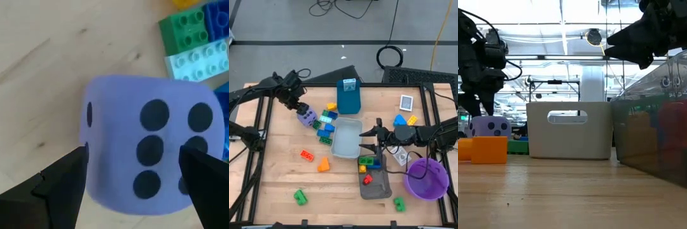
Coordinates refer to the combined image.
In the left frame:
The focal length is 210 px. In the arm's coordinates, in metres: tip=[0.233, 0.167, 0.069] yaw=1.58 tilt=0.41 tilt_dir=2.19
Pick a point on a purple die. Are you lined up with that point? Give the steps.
Purple die: at (152, 149)
Going straight down, the gripper lands at: (132, 152)
Offset right in the picture ≈ 0.008 m
Offset up in the picture ≈ 0.003 m
Picture right, in the arm's axes = (cos(yaw), sin(yaw)) = (cos(1.58), sin(1.58)) = (-0.009, 1.000)
Picture up, in the arm's axes = (-sin(yaw), cos(yaw)) = (-1.000, -0.009)
Move = offset right * picture right + offset up * picture up = 0.008 * (-0.009, 1.000) + 0.003 * (-1.000, -0.009) = (-0.003, 0.008) m
Target = tip + move = (0.233, 0.167) + (-0.003, 0.008) = (0.230, 0.175) m
Length of the move = sqrt((-0.003)^2 + 0.008^2) = 0.009 m
Lined up (within 0.02 m)? 0.009 < 0.02, so yes
